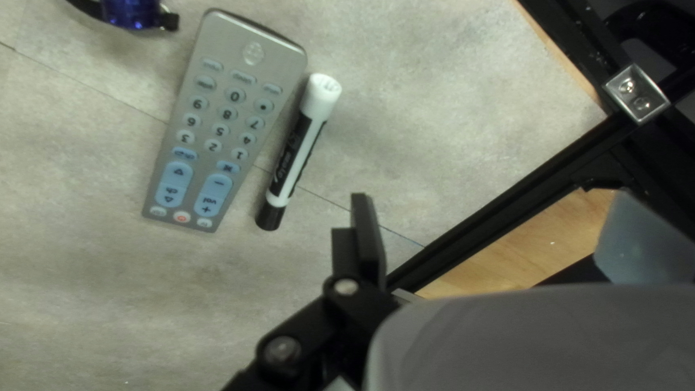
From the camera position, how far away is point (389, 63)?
8.95 inches

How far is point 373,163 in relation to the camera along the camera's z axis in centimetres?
27.9

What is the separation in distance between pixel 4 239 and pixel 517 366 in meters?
0.355

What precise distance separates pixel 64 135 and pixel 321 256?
7.91 inches

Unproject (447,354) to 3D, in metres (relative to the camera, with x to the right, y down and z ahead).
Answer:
(0.017, 0.027, 0.071)

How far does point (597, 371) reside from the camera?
6.7cm

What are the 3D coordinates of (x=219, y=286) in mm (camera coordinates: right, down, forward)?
(-113, 80, 365)

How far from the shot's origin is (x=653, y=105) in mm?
244

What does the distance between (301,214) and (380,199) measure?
0.059 metres

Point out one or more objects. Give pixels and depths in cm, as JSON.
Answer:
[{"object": "marker", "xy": [298, 151], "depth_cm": 24.2}]

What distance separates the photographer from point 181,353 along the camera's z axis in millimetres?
446

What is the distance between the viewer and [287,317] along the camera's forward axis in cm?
41.7

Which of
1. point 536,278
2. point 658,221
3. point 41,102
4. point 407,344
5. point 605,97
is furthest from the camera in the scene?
point 536,278

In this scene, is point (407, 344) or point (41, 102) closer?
point (407, 344)

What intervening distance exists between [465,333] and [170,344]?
43.0cm

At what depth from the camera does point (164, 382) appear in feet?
1.620

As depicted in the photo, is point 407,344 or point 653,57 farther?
point 653,57

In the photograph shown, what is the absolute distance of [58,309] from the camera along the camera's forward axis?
0.362 m
